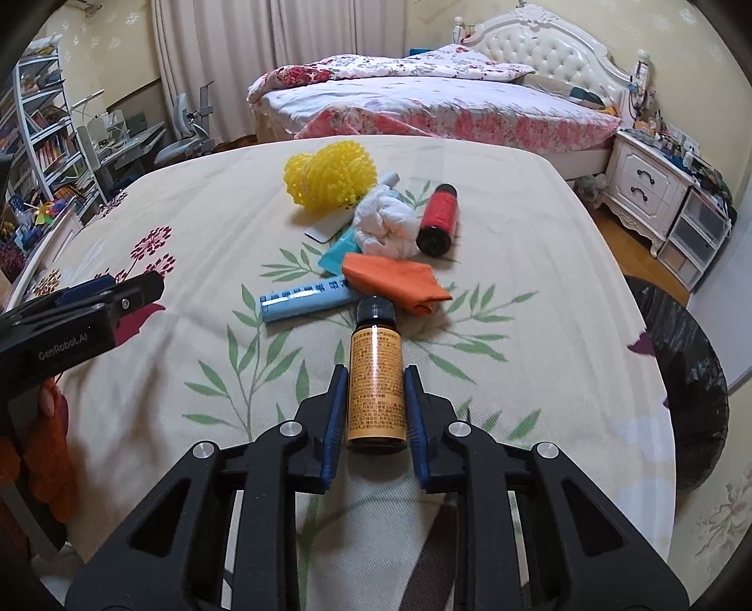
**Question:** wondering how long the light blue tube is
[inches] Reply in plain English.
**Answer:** About 2.0 in.

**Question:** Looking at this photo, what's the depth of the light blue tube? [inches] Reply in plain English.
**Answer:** The camera is 5.9 in from the light blue tube.

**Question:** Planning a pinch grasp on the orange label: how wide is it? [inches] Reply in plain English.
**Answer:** It measures about 0.8 in.

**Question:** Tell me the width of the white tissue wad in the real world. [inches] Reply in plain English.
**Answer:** 1.5 in wide.

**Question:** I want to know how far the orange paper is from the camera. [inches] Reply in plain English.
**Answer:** Roughly 5.8 in from the viewpoint.

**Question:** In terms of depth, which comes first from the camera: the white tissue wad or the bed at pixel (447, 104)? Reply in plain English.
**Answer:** That's the white tissue wad.

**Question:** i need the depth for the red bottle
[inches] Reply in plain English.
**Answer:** Looks like 6.9 in.

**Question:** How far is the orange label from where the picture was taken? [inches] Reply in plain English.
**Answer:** The depth is 4.4 in.

